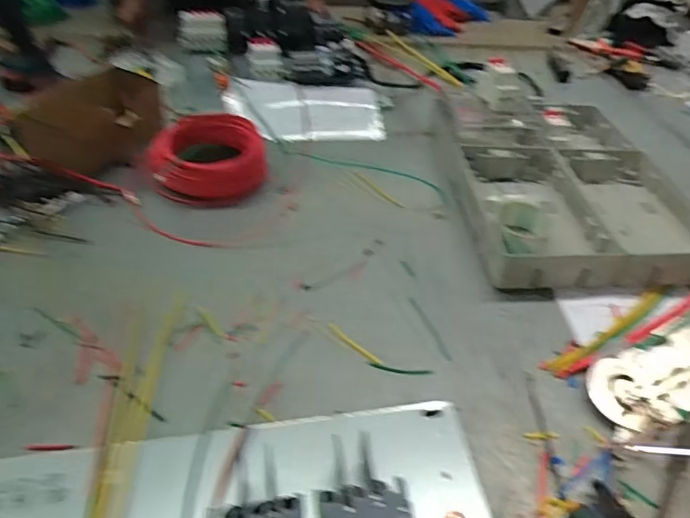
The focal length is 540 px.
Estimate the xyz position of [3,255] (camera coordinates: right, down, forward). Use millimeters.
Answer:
(-467, -5, 781)

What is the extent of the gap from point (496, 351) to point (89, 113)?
71.8cm

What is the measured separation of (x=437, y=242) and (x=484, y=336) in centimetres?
18.8

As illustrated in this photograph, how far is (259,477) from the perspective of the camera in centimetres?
47.1

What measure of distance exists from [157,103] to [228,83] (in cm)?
16.8

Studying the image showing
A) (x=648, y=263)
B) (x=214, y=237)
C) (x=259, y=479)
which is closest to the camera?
(x=259, y=479)

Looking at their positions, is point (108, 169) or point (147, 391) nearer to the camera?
point (147, 391)

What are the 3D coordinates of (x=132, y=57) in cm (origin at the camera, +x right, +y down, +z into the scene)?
(-48.2, -46.1, 127.3)

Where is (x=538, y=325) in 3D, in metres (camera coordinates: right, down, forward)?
(0.252, 0.087, 0.682)

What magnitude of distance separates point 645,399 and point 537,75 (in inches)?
38.78

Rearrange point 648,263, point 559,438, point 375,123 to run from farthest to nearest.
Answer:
point 375,123
point 648,263
point 559,438

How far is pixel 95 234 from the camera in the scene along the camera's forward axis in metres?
0.794

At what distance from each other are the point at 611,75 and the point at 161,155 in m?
1.109

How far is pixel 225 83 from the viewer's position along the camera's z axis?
1.162 meters

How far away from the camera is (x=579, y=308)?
702 mm

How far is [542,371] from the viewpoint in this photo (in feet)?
2.035

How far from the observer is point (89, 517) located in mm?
454

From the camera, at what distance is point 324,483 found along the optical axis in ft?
1.562

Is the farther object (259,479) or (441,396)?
(441,396)

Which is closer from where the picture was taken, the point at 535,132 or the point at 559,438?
the point at 559,438

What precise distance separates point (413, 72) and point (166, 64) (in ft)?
1.849

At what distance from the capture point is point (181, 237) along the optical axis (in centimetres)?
80.5

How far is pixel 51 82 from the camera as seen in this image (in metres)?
1.225
